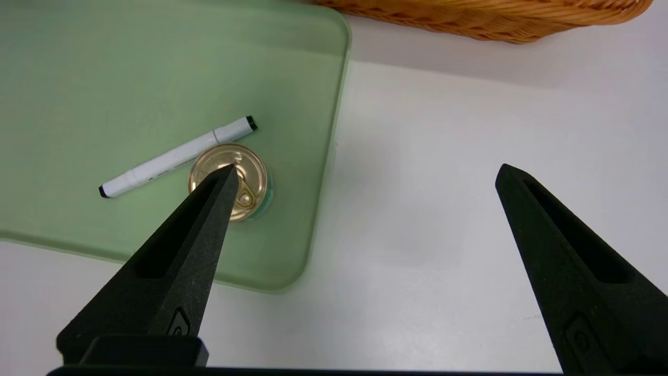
Prompt: What is the direct line distance between the spot at 511,150 and the green tray at 104,63? [cm]
Response: 40.2

Prompt: Is the green tray at 104,63 in front of the spot at 84,319, as seen from the camera?
Response: no

Prompt: Does the spot at 511,150 fall at a range of less than 40 cm from the camera?
Response: yes

Prompt: What's the distance to the spot at 57,58 from the camera position? [cm]
Response: 33.9

Prompt: Need depth of the spot at 645,16 from the camera. [cm]
Response: 32.0

Prompt: Which one is more in the foreground, the spot at 368,98 or the spot at 575,351?
Response: spot at 575,351

